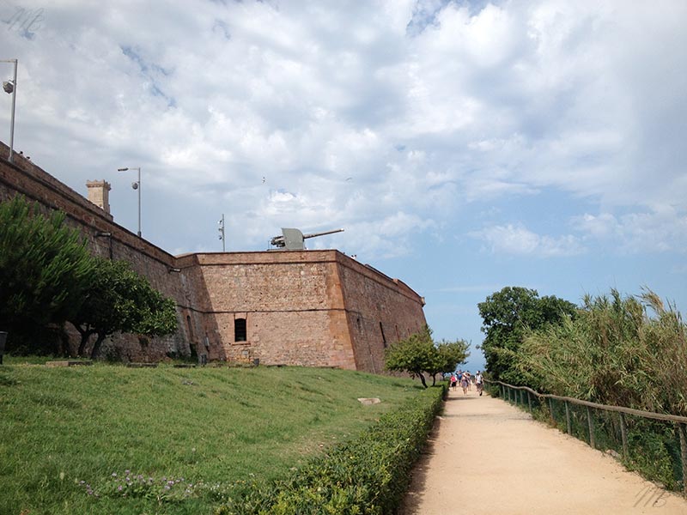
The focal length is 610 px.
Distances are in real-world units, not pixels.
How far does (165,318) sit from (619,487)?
1262 cm

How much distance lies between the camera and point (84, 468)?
5328 millimetres

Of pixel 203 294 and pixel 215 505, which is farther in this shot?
pixel 203 294

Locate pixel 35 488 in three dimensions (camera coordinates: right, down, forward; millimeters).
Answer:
(-2382, 1791, 4750)

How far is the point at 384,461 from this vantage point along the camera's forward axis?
598 centimetres

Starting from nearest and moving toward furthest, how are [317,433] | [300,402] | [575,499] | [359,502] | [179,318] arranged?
[359,502] < [575,499] < [317,433] < [300,402] < [179,318]

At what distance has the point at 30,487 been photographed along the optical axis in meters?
4.73

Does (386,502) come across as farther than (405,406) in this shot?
No

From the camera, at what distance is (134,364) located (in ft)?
45.5

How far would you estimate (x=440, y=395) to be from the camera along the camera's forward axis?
20.7 metres

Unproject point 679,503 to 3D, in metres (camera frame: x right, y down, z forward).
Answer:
(3.43, 2.51, 6.25)

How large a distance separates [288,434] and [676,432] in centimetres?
522

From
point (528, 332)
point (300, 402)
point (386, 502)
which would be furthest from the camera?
point (528, 332)

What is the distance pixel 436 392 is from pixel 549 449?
392 inches

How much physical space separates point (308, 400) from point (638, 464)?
766cm

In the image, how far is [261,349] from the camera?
28.5 m

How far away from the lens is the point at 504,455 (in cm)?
1003

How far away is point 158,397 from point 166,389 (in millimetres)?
717

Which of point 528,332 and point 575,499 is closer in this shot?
point 575,499

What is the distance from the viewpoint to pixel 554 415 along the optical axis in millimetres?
13648

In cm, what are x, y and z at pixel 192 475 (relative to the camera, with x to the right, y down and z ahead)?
(-143, 206, 580)

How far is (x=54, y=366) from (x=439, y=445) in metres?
6.98

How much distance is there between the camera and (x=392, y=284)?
41.8 meters
